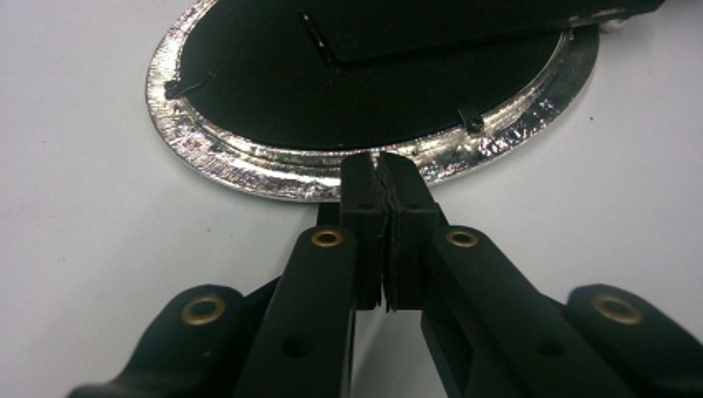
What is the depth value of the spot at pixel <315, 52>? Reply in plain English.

The distance between the camera and the spot at pixel <315, 52> comes out to 13.3 centimetres.

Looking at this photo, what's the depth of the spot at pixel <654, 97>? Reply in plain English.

The image puts the spot at pixel <654, 97> at a depth of 13.6 centimetres.

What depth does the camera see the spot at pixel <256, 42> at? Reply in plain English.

The range from the camera to the spot at pixel <256, 42> is 13.6 centimetres.

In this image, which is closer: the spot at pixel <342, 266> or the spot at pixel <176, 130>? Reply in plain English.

Of the spot at pixel <342, 266> and the spot at pixel <176, 130>, the one in front from the camera's view is the spot at pixel <342, 266>.

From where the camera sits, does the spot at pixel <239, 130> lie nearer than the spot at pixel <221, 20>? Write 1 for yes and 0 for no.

1

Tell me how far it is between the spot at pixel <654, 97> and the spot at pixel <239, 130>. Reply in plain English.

Measured in 3D, the distance from the spot at pixel <654, 97> to the spot at pixel <239, 130> is 15.4 centimetres.

